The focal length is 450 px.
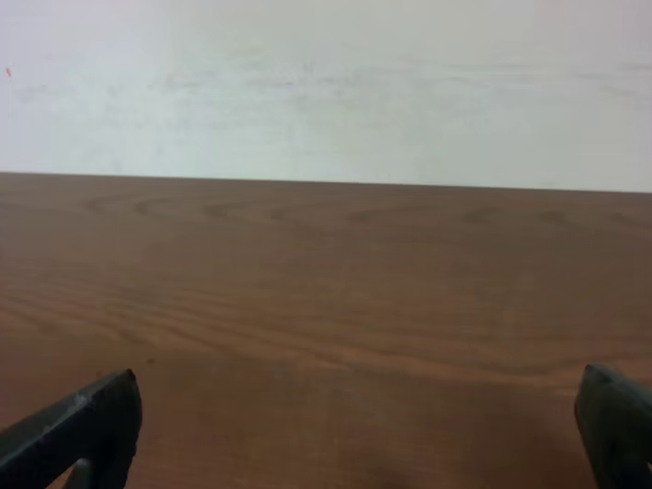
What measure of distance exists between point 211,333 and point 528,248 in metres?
0.315

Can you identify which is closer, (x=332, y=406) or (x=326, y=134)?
(x=332, y=406)

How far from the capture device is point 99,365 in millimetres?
359

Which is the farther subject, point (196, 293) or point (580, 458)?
point (196, 293)

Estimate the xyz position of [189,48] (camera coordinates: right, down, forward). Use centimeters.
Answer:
(-17.8, -25.8, 59.2)

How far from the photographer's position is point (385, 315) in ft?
1.230

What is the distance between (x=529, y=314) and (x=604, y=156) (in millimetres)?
275

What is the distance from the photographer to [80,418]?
0.079m

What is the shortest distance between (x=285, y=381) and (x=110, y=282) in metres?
0.240

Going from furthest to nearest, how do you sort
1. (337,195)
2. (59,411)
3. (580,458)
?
(337,195) → (580,458) → (59,411)

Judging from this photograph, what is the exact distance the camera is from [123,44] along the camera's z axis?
61.6 cm

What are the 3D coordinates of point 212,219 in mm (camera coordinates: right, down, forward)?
(-139, -31, 561)

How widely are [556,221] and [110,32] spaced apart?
623mm

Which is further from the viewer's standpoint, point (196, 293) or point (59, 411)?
point (196, 293)

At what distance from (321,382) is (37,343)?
25.1 centimetres

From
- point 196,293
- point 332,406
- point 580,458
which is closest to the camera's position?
point 580,458

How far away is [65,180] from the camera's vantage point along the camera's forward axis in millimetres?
738

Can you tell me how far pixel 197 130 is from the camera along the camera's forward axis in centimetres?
64.9

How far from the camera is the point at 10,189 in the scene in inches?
28.41

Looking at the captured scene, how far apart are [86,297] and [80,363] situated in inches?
3.80

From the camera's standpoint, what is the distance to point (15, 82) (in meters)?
0.699

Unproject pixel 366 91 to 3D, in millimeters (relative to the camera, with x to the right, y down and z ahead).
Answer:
(51, -192, 552)

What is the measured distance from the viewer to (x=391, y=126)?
565 mm
